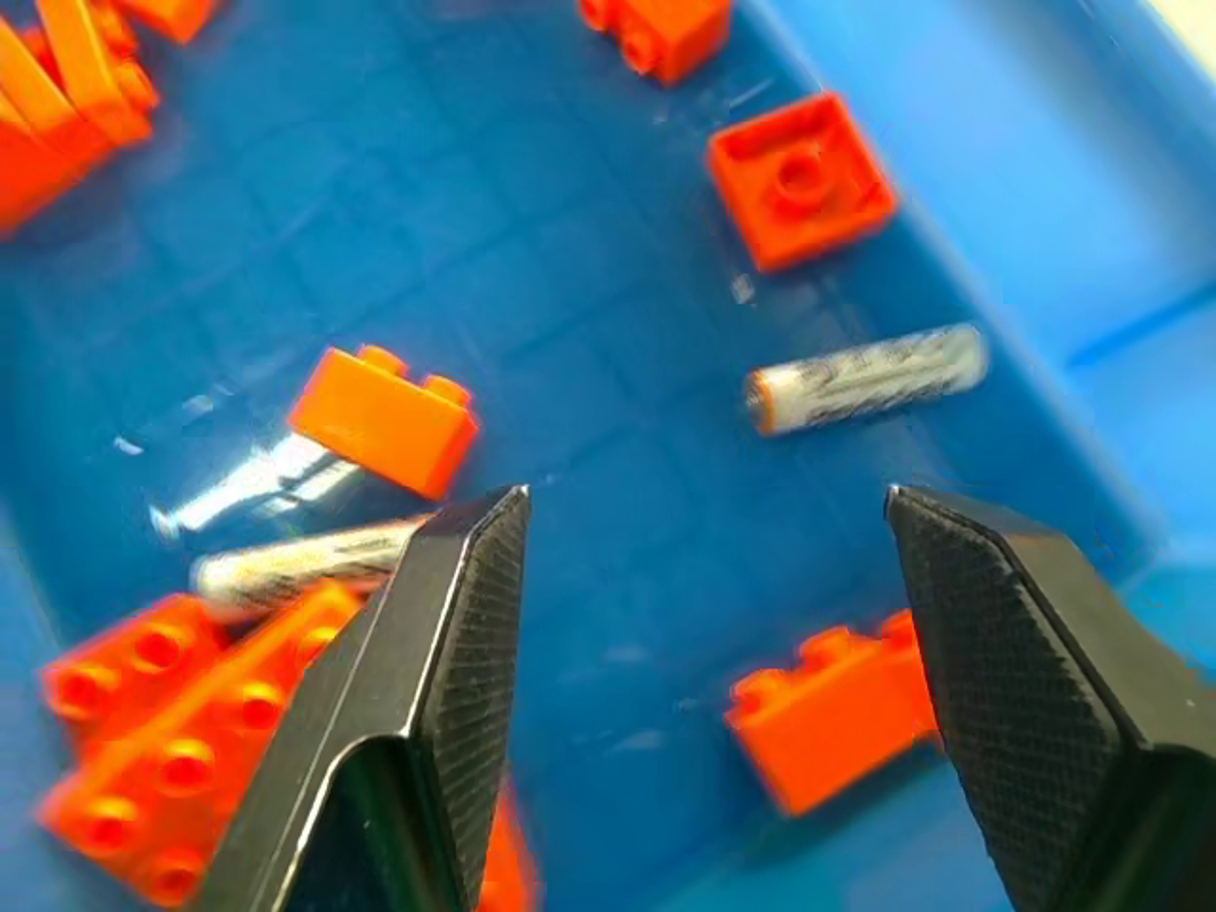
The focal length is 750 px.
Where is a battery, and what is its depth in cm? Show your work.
Pixel: (926, 365)
Edge pixels: (748, 406), (987, 351)
Size in the image = sqrt((987 - 748)^2 + (406 - 351)^2) = 245 px
Real size: about 4.8 cm
Distance = focal length * real size / size in the image = 750 * 4.8 / 245 = 14.7 cm
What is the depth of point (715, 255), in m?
0.162
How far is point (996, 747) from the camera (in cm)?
7.4
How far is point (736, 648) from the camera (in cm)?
14.4
